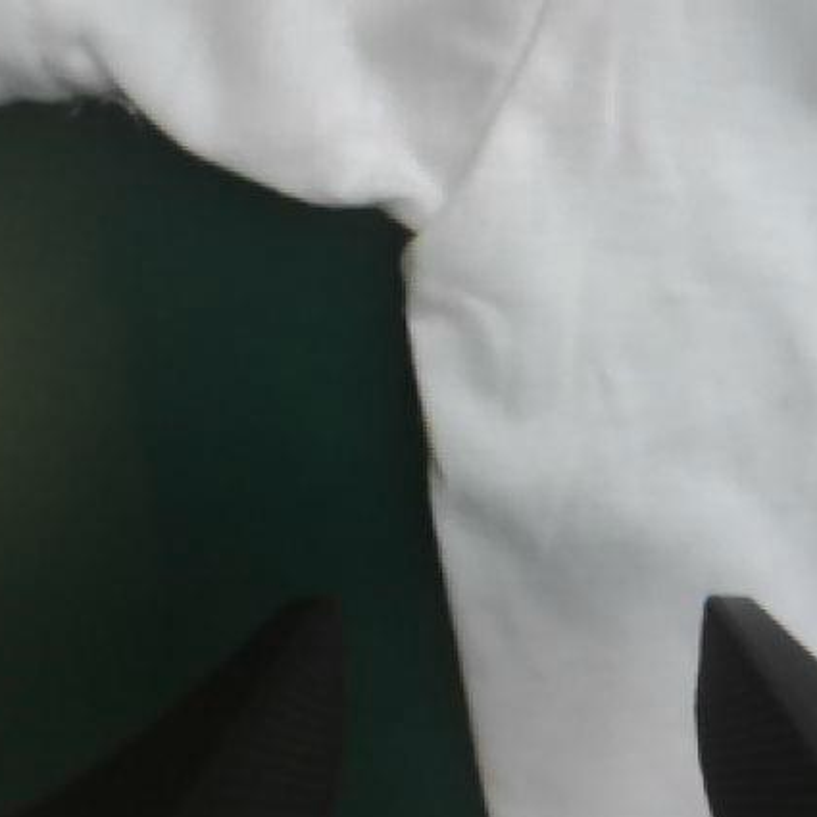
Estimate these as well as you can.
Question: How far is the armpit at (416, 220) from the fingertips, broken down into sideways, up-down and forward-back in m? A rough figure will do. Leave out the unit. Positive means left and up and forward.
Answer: (+0.02, +0.05, +0.03)

